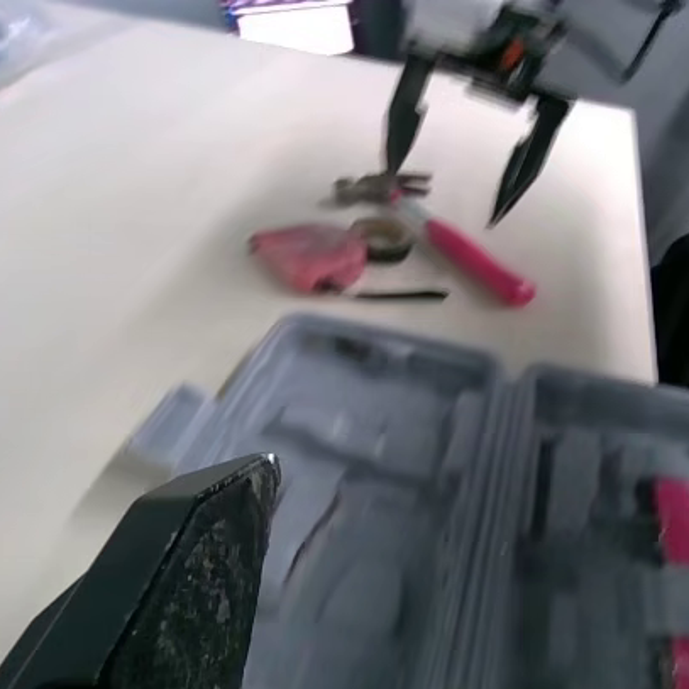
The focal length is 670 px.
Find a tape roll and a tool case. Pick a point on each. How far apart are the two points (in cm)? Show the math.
Tape roll: at (386, 237), depth ≈ 44.6 cm
Tool case: at (527, 551), depth ≈ 25.5 cm
Difference across the image ≈ 18.1 cm
Depth difference = 44.6 - 25.5 = 19.1 cm
Distance = √(difference across the image² + depth difference²) = √(18.1² + 19.1²) = 26.3 cm
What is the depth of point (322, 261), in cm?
40.2
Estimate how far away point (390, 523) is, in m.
0.261
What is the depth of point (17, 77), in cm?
59.7
